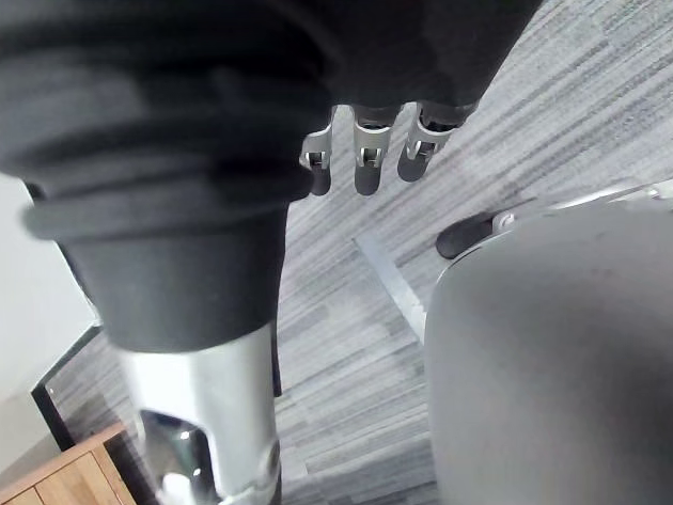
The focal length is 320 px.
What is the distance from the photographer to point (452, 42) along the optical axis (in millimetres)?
72

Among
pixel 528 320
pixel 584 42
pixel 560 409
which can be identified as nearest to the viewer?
pixel 560 409

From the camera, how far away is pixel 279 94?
1.93 inches

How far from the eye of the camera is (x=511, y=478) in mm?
125

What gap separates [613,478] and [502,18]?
0.140 meters

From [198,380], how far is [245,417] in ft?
0.039

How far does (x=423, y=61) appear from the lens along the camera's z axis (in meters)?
0.077

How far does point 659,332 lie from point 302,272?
614mm

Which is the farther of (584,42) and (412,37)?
(584,42)

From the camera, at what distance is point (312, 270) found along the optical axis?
0.697m

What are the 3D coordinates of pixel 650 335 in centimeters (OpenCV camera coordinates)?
(12.2, 3.3, 12.7)

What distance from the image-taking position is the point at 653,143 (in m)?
0.463

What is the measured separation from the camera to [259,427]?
62 millimetres

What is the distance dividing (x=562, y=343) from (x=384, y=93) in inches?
5.27

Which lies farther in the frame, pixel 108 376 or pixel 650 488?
pixel 108 376

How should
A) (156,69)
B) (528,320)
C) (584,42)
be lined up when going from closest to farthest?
1. (156,69)
2. (528,320)
3. (584,42)

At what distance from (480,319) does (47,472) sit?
4.193ft

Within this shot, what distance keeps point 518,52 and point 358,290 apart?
0.471 meters

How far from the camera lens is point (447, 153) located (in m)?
0.565

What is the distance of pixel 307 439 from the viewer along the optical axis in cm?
76.4

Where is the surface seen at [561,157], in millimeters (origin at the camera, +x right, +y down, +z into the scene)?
(339, -143, 506)

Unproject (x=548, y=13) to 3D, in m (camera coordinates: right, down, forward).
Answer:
(0.311, -0.351, 0.492)
